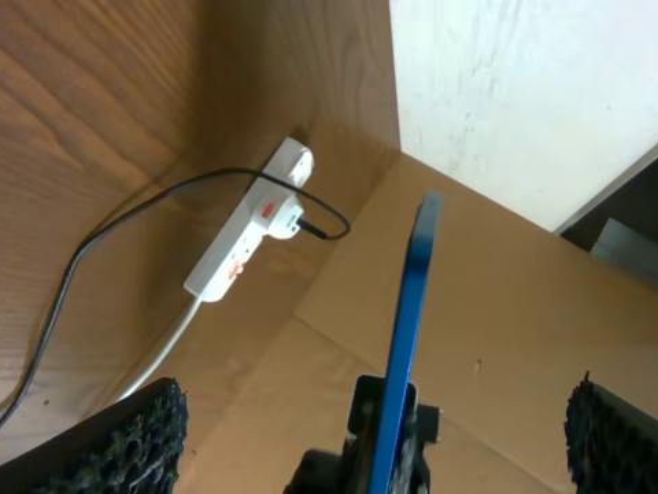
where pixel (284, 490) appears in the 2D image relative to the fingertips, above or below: below
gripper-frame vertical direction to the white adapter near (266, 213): down
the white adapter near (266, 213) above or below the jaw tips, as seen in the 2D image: above
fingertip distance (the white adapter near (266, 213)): 16.5 in
